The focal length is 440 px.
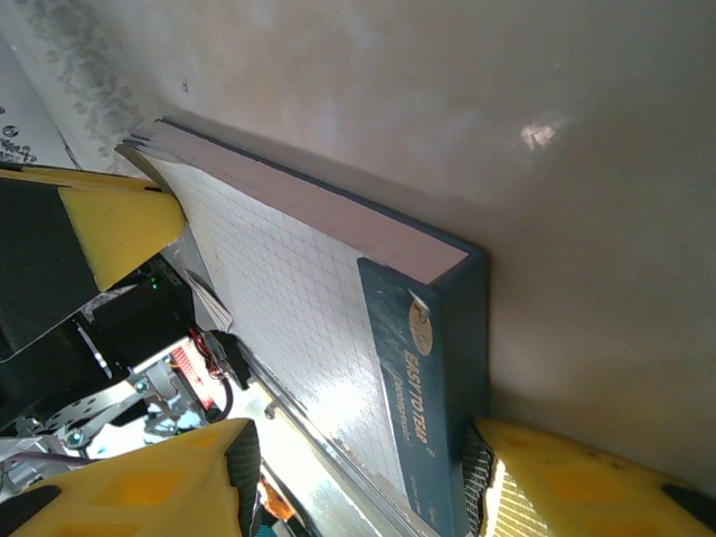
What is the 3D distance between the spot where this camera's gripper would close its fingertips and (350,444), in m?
0.06

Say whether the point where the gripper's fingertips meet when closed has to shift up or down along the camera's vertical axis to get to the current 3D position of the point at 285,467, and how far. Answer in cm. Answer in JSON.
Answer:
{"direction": "down", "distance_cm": 18.0}

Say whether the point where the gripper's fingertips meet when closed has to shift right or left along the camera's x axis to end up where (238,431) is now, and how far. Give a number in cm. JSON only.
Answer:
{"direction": "left", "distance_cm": 2.3}

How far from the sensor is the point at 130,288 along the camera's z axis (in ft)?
1.18

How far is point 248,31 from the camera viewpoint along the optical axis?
85 millimetres

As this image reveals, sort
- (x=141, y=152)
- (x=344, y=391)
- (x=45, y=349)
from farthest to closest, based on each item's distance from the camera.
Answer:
(x=45, y=349), (x=141, y=152), (x=344, y=391)

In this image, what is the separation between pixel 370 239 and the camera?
0.07 m

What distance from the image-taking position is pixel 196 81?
11.9 centimetres

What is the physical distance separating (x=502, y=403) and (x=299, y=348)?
67 mm

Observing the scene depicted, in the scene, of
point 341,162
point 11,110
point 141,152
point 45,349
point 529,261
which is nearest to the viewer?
point 529,261

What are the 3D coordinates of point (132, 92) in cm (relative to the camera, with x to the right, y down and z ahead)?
(-9.0, -7.2, 17.4)

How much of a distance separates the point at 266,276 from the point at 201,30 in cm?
6.2

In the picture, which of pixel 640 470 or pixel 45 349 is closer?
pixel 640 470

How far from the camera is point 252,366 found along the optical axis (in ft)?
1.04

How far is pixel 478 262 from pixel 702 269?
0.03 metres

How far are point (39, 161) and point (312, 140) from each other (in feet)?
1.95

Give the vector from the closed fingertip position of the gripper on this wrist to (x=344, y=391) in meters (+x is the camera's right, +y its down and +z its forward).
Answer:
(-0.004, -0.003, 0.026)

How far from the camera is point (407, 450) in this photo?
103 millimetres

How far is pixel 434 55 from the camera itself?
0.06 metres

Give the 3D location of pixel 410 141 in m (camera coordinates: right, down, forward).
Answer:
(0.008, -0.020, 0.067)

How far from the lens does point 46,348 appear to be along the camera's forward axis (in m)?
0.30

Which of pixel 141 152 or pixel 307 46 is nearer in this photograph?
pixel 307 46

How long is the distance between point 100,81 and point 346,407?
0.632 feet

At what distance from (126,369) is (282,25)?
13.08 inches

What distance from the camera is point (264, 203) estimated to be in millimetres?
95

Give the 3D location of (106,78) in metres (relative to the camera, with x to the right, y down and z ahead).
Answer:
(-0.112, -0.087, 0.194)

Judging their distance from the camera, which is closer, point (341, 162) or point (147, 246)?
point (341, 162)
